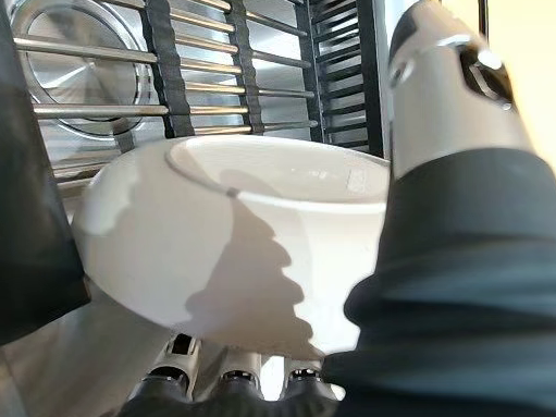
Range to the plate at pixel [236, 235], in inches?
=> 3.3
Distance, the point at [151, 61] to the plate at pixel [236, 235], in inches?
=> 7.2
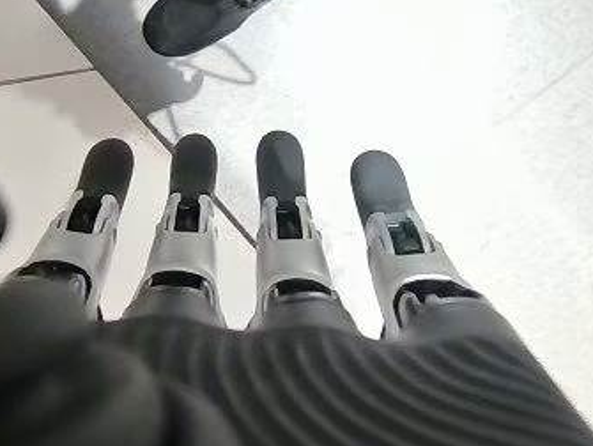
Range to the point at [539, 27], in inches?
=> 20.5
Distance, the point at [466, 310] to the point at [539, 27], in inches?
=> 20.0
